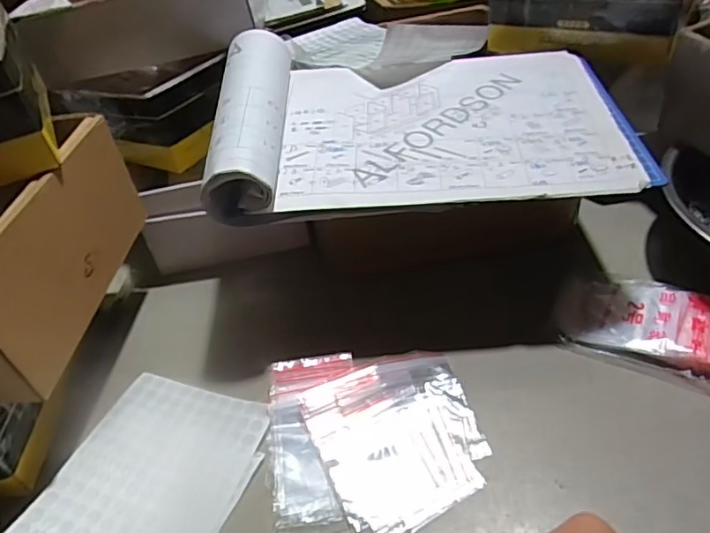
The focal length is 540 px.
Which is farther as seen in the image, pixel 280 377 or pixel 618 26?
pixel 618 26

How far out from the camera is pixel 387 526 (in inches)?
13.24

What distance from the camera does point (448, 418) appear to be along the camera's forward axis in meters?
0.39

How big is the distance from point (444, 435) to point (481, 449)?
0.03m

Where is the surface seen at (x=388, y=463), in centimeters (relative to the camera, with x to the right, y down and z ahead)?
(2.3, 13.3, 36.7)

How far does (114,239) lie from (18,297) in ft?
0.36

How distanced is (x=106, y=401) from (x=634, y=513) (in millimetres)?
385

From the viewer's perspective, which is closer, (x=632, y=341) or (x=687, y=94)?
(x=632, y=341)

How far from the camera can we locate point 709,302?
424mm

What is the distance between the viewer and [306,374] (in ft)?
1.36

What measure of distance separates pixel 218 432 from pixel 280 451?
0.172 ft

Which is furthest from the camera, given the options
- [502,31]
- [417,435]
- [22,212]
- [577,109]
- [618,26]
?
[502,31]

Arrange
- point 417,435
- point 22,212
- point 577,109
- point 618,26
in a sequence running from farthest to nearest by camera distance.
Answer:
point 618,26, point 577,109, point 417,435, point 22,212

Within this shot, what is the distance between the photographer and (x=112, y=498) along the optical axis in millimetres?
368

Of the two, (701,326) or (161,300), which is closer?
(701,326)

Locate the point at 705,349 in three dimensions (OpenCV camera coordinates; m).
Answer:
(0.255, 0.061, 0.396)

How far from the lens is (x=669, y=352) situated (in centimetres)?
40.2

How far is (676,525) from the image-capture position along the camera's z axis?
321mm

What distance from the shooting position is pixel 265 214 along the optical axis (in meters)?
0.39

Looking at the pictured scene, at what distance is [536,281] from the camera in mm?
459

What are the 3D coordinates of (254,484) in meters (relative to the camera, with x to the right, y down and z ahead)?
(-0.068, 0.146, 0.366)

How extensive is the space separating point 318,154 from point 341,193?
0.173ft

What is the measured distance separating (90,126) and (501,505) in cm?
40.0
